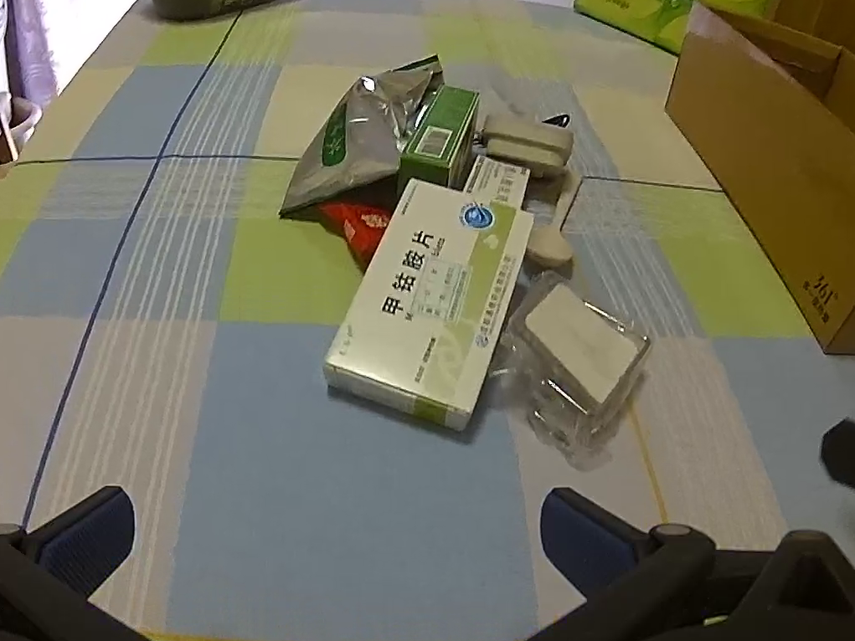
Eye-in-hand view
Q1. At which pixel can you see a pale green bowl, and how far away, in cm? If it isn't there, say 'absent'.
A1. absent

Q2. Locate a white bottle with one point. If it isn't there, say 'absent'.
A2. absent

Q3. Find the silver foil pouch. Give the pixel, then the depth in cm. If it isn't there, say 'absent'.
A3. x=362, y=138, 39.4 cm

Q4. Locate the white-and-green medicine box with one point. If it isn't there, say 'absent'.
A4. x=433, y=301

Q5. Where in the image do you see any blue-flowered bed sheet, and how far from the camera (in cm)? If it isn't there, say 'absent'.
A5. absent

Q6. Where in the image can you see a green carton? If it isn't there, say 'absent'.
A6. x=437, y=138

